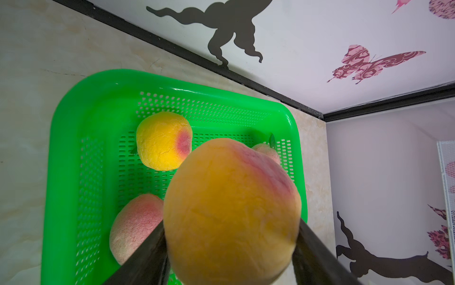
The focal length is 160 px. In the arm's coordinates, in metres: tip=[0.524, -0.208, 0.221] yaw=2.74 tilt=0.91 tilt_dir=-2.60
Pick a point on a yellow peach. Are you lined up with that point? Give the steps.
Yellow peach: at (231, 212)
Where the gripper would land if lowered vertically: (229, 227)
Error right in the picture ≈ -0.019 m
Error up in the picture ≈ 0.014 m
Picture right, in the arm's axes = (cos(yaw), sin(yaw)) = (cos(2.74), sin(2.74)) = (-0.920, 0.391)
Picture up, in the arm's axes = (-sin(yaw), cos(yaw)) = (-0.391, -0.920)
Move = error right × picture right + error up × picture up = -0.019 × (-0.920, 0.391) + 0.014 × (-0.391, -0.920) = (0.012, -0.020) m
Goal = tip + move = (0.524, -0.208) + (0.012, -0.020) = (0.536, -0.228) m
Distance to move = √(0.012² + (-0.020)²) = 0.023 m
Lined up (within 0.02 m)? 0.023 ≥ 0.02, so no
